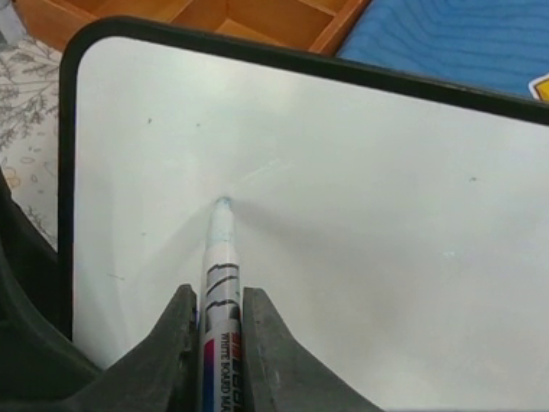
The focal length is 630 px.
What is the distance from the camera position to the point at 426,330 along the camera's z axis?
201mm

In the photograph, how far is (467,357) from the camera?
202 millimetres

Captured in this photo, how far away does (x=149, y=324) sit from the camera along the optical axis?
22.3 centimetres

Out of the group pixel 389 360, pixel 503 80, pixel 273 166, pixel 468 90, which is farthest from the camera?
pixel 503 80

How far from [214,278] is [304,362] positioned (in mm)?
57

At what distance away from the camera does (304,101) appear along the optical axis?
17.7 centimetres

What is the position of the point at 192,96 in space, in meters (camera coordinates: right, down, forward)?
(-0.024, -0.032, 0.183)

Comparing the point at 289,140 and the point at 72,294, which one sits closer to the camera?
the point at 289,140

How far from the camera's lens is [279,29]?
0.419 m

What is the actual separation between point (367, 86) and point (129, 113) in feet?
0.235

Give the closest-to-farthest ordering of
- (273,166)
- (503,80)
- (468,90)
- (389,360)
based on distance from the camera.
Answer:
(468,90) → (273,166) → (389,360) → (503,80)

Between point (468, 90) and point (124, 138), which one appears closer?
point (468, 90)

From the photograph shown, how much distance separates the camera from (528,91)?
41.6 centimetres

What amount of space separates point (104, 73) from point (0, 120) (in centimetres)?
24.7

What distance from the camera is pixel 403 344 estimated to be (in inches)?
8.06

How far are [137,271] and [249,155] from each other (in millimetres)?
61

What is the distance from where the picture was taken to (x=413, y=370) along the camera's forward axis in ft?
0.685

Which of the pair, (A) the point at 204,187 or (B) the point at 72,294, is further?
(B) the point at 72,294

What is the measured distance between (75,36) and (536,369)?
17.4cm

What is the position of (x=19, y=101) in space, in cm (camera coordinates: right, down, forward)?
(-17.0, -6.9, 40.6)

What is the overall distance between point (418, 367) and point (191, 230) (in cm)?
8.7

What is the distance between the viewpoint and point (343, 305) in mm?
203

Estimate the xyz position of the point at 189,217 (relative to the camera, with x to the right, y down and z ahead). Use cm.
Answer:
(-2.8, 0.4, 20.1)
